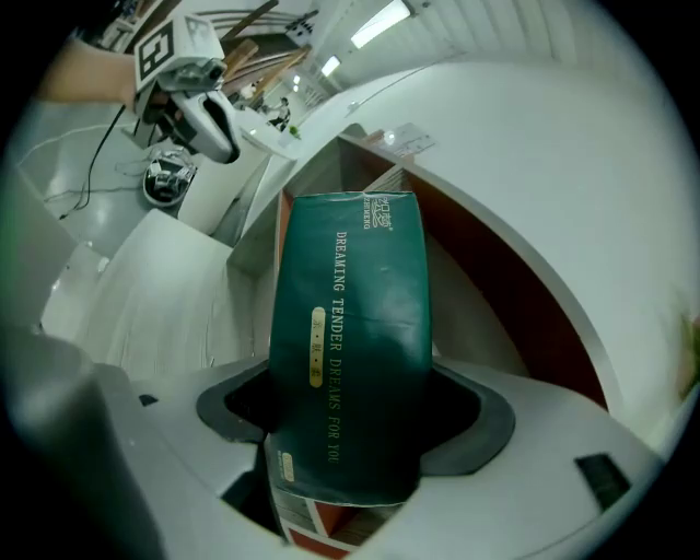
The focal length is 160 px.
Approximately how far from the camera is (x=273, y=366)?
8.7 centimetres

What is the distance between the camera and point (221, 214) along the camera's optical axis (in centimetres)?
90.3

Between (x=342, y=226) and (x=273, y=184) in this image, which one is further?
(x=273, y=184)

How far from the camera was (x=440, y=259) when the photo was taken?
0.746 ft

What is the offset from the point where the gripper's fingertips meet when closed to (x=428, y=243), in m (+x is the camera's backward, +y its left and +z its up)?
(-0.140, -0.132, 0.107)

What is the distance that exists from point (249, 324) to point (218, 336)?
0.115 m

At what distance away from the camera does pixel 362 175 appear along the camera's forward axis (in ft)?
1.430

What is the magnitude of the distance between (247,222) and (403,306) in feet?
4.759

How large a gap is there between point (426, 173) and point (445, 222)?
0.184ft

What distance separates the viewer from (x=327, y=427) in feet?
0.248

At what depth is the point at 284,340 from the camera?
0.092 metres

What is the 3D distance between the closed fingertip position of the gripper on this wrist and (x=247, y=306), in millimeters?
527

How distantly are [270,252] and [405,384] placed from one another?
578 mm

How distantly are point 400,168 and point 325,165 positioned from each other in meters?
0.319

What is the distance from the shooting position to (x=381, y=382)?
0.265 feet

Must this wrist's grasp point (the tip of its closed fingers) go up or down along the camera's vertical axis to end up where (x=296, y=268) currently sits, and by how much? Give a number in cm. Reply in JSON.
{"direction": "up", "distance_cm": 5.8}

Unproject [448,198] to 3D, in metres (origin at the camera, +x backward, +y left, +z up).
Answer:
(-0.117, -0.082, 0.065)

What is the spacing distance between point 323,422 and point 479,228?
0.545ft

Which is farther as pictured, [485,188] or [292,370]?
[485,188]

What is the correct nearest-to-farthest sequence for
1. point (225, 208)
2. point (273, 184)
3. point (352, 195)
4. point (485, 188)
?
1. point (352, 195)
2. point (485, 188)
3. point (225, 208)
4. point (273, 184)

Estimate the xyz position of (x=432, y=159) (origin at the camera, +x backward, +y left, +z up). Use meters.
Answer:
(-0.304, -0.187, 0.267)

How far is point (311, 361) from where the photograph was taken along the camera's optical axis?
0.088 m

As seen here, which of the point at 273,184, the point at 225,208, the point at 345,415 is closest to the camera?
the point at 345,415

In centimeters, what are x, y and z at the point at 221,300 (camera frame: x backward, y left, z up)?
(-43.2, 39.7, -7.2)

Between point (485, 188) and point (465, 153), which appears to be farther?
point (465, 153)

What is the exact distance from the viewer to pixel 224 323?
1.333ft

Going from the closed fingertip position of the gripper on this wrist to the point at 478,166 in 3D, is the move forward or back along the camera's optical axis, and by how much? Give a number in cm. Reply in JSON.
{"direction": "forward", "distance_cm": 12.7}
